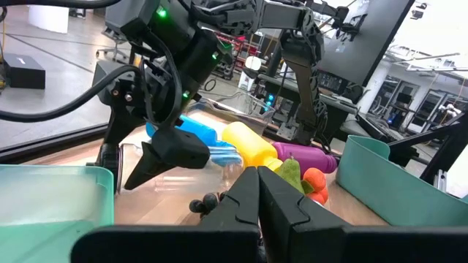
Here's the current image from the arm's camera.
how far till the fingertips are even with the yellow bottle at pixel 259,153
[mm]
roughly 331 millimeters

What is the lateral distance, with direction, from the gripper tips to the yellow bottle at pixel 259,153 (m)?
right by 0.034 meters

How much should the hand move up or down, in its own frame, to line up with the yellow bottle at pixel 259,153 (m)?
down by 0.141 meters

